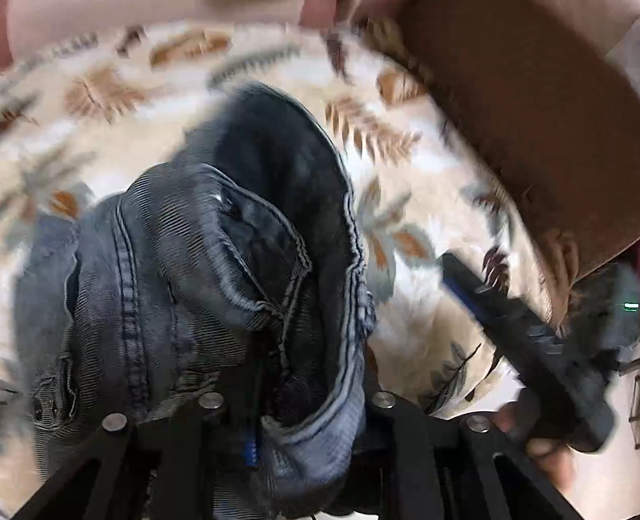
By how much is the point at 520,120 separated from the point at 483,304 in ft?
1.53

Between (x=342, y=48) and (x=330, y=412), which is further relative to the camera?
(x=342, y=48)

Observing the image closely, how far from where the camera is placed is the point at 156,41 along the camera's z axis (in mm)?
399

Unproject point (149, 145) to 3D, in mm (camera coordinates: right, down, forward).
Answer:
(-189, -130, 299)

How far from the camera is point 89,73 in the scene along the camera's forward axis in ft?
1.05

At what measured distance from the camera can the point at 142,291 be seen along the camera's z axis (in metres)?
0.12

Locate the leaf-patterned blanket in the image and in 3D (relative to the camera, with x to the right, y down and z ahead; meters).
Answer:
(411, 154), at (0.138, -0.155, 0.435)

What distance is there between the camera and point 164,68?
36.6 centimetres

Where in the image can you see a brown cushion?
(550, 122)

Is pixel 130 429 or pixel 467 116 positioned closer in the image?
pixel 130 429

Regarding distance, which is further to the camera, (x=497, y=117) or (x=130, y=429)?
(x=497, y=117)

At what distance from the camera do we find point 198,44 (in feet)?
1.38

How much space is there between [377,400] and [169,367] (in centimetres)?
8.3

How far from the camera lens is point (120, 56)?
35.6 cm

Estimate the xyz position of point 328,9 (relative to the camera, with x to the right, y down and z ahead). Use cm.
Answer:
(3.4, -58.2, 56.2)

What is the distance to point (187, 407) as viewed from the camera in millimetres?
71

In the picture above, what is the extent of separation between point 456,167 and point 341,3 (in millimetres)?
504

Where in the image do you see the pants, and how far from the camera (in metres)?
(212,276), 0.116 metres

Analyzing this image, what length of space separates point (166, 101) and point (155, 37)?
0.23 m

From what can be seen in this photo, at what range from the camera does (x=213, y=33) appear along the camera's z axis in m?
0.45
